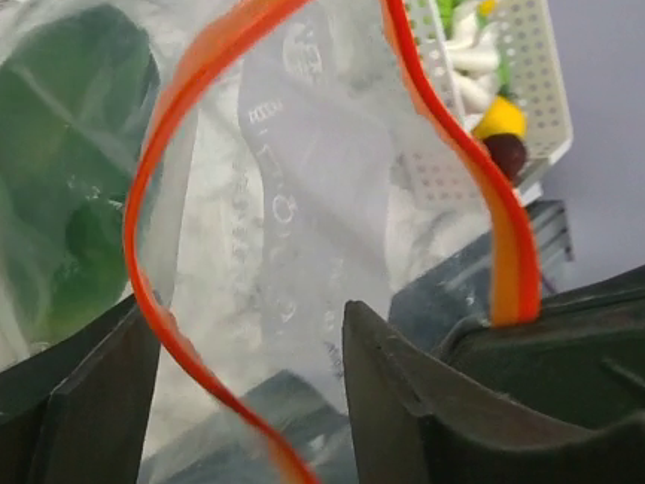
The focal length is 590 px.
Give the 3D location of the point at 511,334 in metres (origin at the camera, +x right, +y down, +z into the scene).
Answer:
(0.046, 0.023, 0.148)

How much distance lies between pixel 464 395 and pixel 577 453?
4.6 centimetres

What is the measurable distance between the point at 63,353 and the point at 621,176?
2.667ft

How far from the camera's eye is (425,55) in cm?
51.7

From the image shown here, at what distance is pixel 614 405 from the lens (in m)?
0.150

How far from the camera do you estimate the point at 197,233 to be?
1.393 ft

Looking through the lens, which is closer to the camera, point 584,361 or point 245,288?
point 584,361

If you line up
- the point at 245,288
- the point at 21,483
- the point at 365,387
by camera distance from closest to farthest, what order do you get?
1. the point at 21,483
2. the point at 365,387
3. the point at 245,288

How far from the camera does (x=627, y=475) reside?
0.041 metres

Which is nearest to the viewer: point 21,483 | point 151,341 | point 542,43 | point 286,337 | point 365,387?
point 21,483

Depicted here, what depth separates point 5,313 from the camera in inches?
12.67

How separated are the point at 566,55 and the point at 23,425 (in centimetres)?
82.2

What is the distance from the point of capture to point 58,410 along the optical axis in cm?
8.1

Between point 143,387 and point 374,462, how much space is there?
5.8cm

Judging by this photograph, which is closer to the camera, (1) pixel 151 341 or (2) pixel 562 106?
(1) pixel 151 341

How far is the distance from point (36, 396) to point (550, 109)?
68.9cm

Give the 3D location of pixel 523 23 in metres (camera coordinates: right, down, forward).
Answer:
(0.217, -0.238, 0.650)

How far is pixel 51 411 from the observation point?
79 mm

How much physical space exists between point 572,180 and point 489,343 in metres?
0.746

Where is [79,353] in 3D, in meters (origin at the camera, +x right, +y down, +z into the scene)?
(-0.042, 0.019, 0.098)

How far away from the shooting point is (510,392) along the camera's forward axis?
0.153 m

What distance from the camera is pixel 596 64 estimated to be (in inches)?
29.53

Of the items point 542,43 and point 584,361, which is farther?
point 542,43
